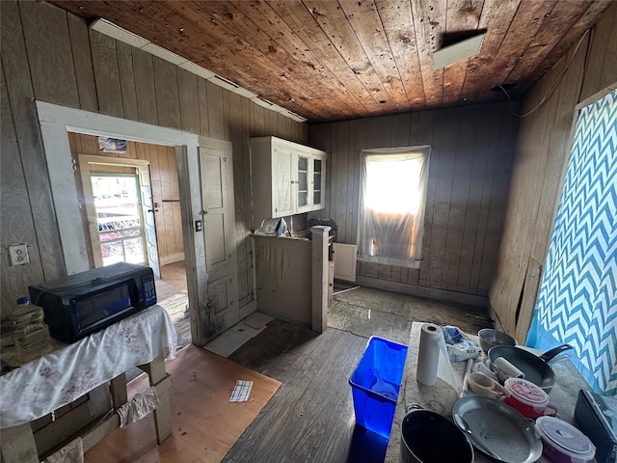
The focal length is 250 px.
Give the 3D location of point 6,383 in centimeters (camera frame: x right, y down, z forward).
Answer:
(-116, 58, 95)

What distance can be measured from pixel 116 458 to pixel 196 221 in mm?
1645

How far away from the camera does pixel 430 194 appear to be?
336cm

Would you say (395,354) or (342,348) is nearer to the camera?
(395,354)

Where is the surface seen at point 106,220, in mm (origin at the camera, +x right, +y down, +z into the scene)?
(-3262, -179, 4004)

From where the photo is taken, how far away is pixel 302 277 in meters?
2.77

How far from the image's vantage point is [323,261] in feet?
8.34

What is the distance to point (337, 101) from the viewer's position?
289cm

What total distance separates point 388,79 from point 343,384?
268cm

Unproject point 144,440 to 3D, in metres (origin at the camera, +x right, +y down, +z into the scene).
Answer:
(-1.04, 1.32, 1.57)

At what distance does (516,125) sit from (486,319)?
229cm

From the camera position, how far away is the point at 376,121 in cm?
352

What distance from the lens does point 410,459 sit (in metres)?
0.63

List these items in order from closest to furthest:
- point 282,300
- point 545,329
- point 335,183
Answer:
point 545,329, point 282,300, point 335,183

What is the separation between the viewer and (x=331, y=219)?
406 cm

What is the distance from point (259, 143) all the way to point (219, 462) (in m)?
2.61

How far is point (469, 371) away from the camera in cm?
106

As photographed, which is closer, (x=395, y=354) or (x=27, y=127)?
(x=27, y=127)

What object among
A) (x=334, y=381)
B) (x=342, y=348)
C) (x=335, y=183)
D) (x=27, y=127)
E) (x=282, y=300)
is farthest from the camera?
(x=335, y=183)

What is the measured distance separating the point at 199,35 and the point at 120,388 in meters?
2.40

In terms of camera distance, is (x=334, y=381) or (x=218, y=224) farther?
(x=218, y=224)

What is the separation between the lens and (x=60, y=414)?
1507 mm

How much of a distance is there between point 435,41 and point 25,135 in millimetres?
2484
